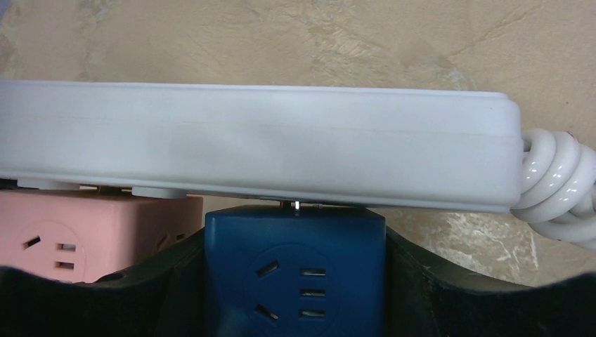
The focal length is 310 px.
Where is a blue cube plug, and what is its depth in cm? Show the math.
Pixel: (295, 267)
Edge pixels: (206, 271), (385, 271)
Apparent size = 385 − 206 = 179 px
Real size ≈ 5.4 cm
Distance = focal length × real size ÷ apparent size = 310 × 5.4 ÷ 179 = 9.4 cm
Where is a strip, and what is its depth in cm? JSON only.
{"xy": [260, 147], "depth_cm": 8.3}
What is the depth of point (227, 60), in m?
0.254
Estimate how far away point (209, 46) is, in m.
0.261
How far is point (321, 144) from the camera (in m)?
0.081
